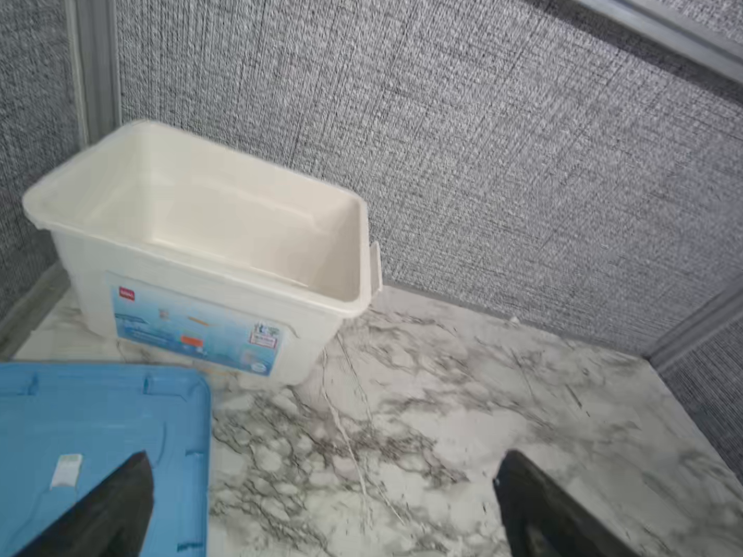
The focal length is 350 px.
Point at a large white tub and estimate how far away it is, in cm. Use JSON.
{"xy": [89, 276], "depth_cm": 34.5}
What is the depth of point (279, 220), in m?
0.52
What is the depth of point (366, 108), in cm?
53.7
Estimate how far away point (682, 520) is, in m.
0.50
